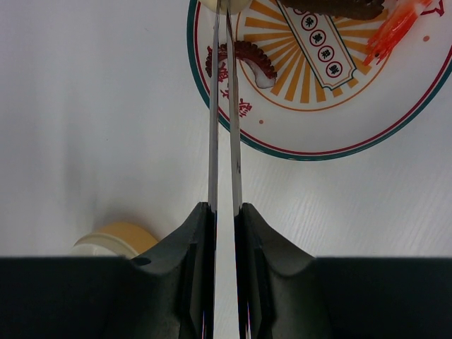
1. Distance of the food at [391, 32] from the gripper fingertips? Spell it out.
seven inches
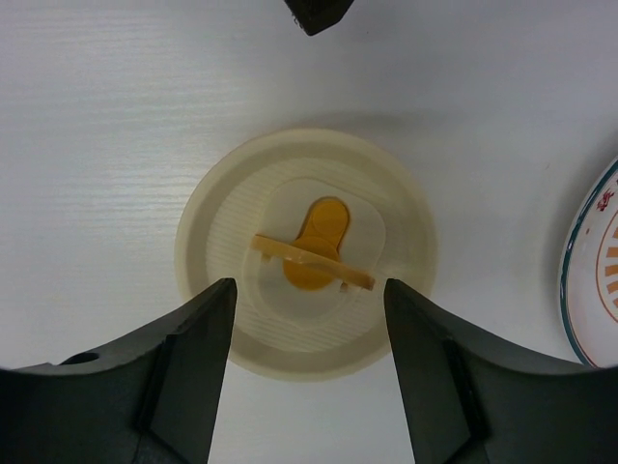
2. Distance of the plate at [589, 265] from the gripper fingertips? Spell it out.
eight inches
